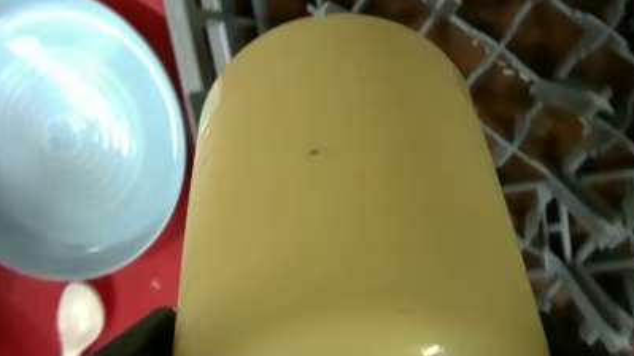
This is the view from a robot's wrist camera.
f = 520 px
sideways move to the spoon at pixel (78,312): Left: 183 mm
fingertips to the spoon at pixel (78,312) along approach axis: 195 mm
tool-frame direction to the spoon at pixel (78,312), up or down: Down
